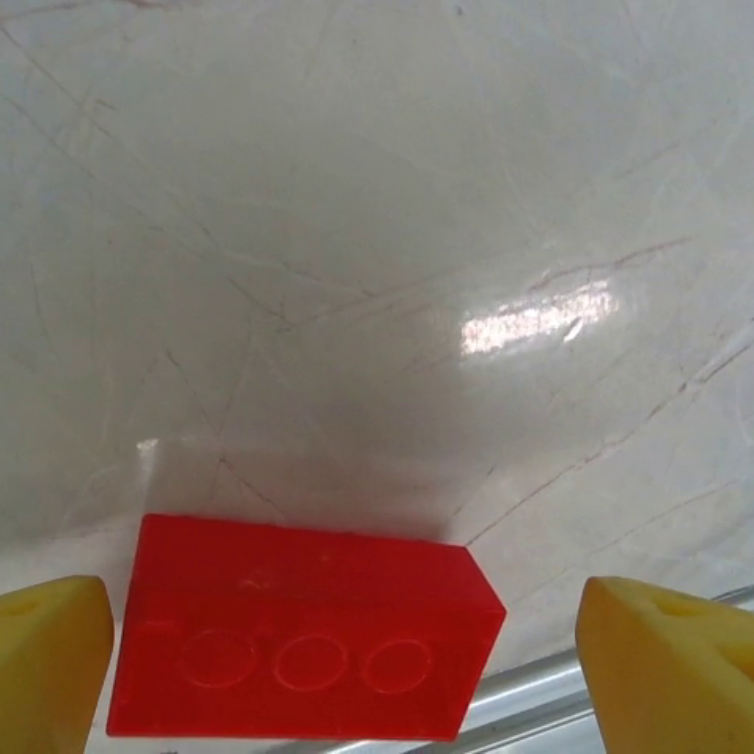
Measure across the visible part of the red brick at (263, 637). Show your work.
Physical size ≈ 6.4 cm
Endpoints: (125, 623), (486, 661)
Size in the image = √((486 − 125)² + (661 − 623)²) = 363 px
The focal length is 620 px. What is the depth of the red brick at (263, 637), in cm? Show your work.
Distance from the camera = focal length × physical size / size in the image = 620 × 6.4 / 363 = 10.9 cm
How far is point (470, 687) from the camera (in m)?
0.113
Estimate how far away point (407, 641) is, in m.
0.107
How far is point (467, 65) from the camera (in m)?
0.097
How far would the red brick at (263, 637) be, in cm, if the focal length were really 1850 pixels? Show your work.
Distance from the camera = focal length × physical size / size in the image = 1850 × 6.4 / 363 = 32.6 cm
